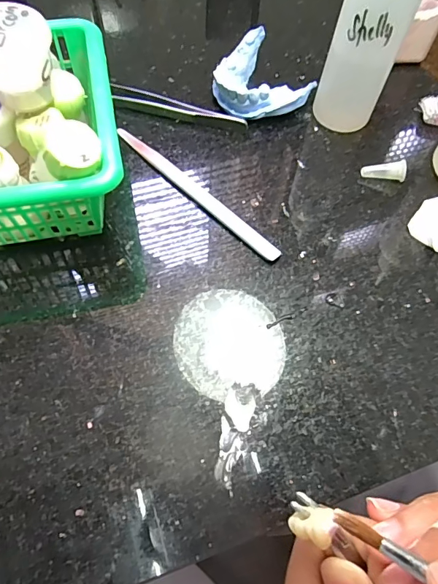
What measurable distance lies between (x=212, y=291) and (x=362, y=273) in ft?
0.28

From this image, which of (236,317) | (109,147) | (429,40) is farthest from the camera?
(429,40)

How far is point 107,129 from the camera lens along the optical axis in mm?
204

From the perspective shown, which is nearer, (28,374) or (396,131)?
(28,374)

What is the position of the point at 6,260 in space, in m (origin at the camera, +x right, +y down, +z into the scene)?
(-0.118, -0.017, 0.233)

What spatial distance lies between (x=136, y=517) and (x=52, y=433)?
0.174ft

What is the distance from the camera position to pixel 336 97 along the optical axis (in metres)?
0.27

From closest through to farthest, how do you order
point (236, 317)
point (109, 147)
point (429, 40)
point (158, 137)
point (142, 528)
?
1. point (142, 528)
2. point (109, 147)
3. point (236, 317)
4. point (158, 137)
5. point (429, 40)

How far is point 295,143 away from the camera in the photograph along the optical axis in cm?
28.3

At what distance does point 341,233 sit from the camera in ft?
0.82

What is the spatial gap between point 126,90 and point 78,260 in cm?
13.9

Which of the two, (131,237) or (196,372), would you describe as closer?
(196,372)

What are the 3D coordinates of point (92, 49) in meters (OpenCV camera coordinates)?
(-0.070, -0.133, 0.231)

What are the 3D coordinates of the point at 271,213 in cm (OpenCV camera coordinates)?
(3.1, -4.7, 25.3)

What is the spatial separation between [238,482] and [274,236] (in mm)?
133

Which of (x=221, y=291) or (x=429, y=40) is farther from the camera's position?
(x=429, y=40)

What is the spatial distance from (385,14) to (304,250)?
129mm

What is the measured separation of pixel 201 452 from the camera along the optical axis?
0.19 m

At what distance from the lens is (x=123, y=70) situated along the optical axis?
308 millimetres

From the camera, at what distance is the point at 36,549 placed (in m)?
0.17

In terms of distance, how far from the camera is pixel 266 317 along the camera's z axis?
0.22 m

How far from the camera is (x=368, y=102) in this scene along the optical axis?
10.93 inches

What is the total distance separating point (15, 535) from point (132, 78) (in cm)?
28.8
